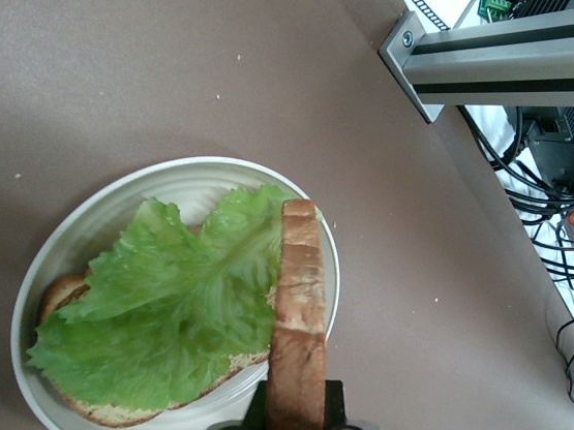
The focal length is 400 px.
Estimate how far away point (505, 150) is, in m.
0.44
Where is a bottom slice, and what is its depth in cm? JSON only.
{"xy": [104, 410], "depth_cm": 22.6}
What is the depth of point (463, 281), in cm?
46.4
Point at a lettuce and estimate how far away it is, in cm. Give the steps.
Position in the image: (167, 301)
Edges: (89, 404), (283, 190)
Apparent size = √((283 − 89)² + (404 − 190)²) = 289 px
Physical size ≈ 15.5 cm
Distance = focal length × physical size / apparent size = 400 × 15.5 / 289 = 21.5 cm
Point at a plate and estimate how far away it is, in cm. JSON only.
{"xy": [187, 180], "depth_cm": 23.0}
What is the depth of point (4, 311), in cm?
20.7
